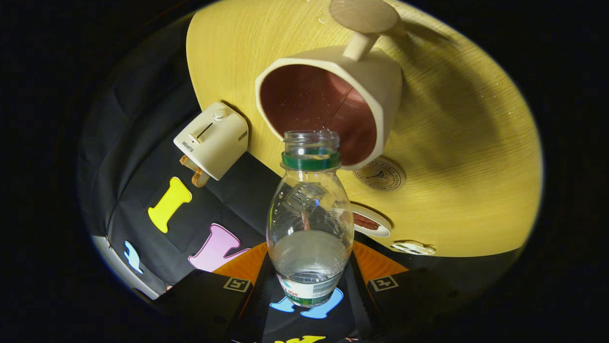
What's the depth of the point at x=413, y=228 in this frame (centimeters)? 35.0 cm from the camera.
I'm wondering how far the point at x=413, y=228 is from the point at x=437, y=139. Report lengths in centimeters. ~35.2 cm
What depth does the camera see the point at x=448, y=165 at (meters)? 0.142 m or so.
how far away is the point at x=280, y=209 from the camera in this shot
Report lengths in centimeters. The camera is 9.1 cm from the point at x=280, y=209.
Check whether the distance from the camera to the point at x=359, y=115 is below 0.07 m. nope
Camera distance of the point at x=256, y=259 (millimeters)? 101 mm or so.
